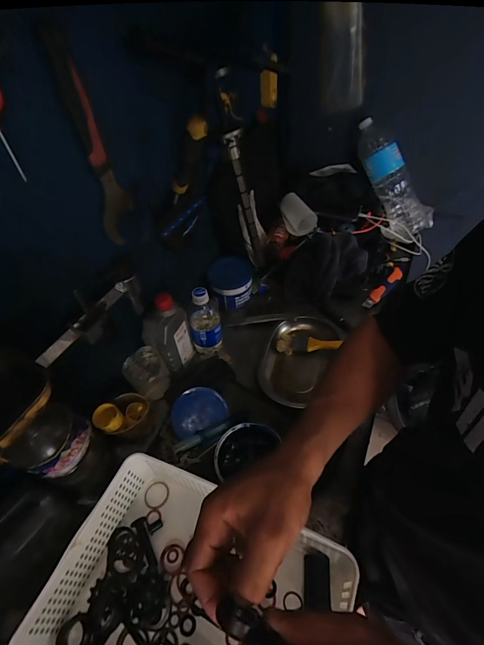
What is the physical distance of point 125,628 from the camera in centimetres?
41.2

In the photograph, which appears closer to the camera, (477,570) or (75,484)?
(477,570)

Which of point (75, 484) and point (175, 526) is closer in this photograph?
point (75, 484)

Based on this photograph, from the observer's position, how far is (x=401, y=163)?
0.889 metres

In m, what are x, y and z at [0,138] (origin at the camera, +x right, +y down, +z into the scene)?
(-0.225, -0.171, 0.307)

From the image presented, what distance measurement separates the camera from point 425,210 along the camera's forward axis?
0.978 meters

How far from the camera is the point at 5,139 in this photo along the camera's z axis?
12.24 inches

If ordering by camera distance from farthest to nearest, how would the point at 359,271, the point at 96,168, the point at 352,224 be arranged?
the point at 352,224
the point at 359,271
the point at 96,168

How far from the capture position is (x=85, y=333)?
0.434 meters

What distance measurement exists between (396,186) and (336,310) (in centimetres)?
40.7

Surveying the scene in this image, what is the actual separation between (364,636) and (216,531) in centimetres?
11.7

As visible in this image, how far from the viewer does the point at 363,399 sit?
355 millimetres

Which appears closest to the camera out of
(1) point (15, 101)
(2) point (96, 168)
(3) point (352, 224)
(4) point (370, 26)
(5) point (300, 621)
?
(5) point (300, 621)

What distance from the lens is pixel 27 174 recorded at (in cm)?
34.4

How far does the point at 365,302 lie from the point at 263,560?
2.043ft

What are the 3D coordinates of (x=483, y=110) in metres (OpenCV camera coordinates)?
(0.653, -0.574, 0.893)

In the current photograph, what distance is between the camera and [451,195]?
96.0 centimetres

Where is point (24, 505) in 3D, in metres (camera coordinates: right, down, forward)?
(-0.250, 0.210, 0.379)

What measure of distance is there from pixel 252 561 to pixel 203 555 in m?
0.047

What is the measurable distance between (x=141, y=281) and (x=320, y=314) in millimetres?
410

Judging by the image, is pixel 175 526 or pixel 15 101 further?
pixel 175 526

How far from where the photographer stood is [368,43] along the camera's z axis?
0.515m

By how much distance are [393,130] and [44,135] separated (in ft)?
2.958
